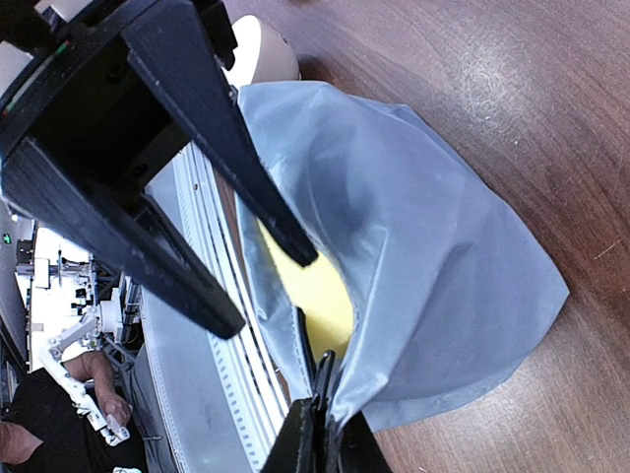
Relative to the gripper, where exactly is the grey pouch: left/right, above/below, ahead/behind?
(1) 1 cm to the right, 6 cm up, 2 cm forward (2) 1 cm to the right, 6 cm down, 2 cm forward
Answer:
(1)
